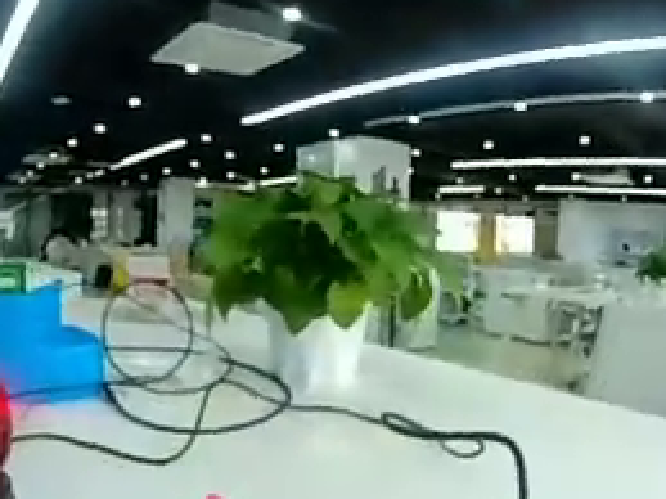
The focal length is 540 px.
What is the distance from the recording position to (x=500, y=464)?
50.6cm

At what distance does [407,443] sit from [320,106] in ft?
16.633

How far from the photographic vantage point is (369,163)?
5444 millimetres

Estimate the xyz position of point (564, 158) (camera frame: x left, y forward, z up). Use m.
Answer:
(-2.426, 5.343, 1.015)

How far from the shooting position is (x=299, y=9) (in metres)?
3.788

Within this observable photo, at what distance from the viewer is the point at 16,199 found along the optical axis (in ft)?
18.212

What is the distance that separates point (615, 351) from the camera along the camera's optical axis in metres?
0.822

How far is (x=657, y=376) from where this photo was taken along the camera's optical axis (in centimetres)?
74.9

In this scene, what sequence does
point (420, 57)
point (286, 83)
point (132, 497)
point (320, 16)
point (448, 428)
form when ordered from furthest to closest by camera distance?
1. point (286, 83)
2. point (420, 57)
3. point (320, 16)
4. point (448, 428)
5. point (132, 497)

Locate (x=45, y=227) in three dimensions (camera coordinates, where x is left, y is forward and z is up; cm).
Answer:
(318.7, 550.2, 32.9)

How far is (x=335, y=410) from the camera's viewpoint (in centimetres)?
67.0

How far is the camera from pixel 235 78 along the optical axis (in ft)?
16.514

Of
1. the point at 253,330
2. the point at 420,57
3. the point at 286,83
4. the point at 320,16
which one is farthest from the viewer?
the point at 286,83

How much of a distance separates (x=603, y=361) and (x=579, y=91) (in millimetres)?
4554

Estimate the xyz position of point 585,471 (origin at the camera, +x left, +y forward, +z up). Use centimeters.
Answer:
(-26.3, 48.2, -21.6)

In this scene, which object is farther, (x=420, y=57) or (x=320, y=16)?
(x=420, y=57)

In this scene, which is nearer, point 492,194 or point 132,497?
point 132,497

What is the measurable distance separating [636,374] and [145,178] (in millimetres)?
5489

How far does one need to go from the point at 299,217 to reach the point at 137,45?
4405 mm

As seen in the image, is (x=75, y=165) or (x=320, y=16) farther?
(x=75, y=165)

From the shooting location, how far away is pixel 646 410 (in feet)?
2.432

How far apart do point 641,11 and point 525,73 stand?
4.908 ft

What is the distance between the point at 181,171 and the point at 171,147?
0.274 m
